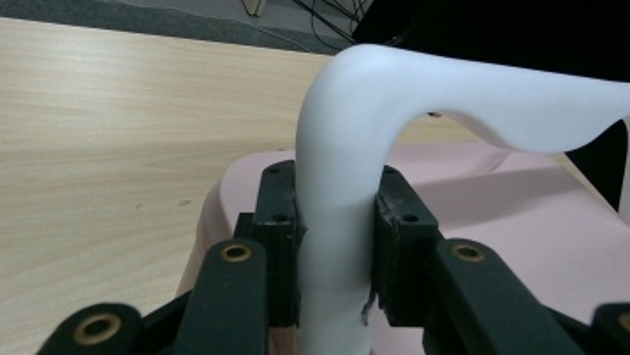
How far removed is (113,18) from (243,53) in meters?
1.137

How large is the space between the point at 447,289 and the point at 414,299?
16 millimetres

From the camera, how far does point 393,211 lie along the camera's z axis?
0.080m

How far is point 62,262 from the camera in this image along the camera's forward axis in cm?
22.4

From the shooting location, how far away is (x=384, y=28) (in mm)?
1515

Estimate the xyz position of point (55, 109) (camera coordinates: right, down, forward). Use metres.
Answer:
(-0.201, -0.052, 0.283)

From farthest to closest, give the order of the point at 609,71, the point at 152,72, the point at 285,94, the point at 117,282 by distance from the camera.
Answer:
1. the point at 609,71
2. the point at 285,94
3. the point at 152,72
4. the point at 117,282

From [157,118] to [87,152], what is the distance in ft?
0.217

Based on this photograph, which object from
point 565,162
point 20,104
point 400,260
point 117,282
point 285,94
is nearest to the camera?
point 400,260

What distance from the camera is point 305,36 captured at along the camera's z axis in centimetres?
172.9

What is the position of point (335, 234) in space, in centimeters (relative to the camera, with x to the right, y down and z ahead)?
(0.4, 1.3, 8.7)

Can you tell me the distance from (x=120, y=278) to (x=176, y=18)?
1440 millimetres

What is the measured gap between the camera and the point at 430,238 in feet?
0.251

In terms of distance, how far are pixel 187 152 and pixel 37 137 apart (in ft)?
0.348

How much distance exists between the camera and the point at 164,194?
0.282 m

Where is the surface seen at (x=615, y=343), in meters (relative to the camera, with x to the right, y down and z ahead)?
(0.042, 0.023, 0.056)

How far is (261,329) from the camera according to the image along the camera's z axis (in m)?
0.053

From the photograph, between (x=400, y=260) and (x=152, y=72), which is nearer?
(x=400, y=260)

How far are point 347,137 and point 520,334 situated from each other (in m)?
0.046

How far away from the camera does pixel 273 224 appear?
0.075m

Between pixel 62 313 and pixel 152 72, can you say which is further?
pixel 152 72

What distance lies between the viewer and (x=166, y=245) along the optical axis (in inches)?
10.23

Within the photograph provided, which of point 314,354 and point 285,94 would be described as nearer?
point 314,354
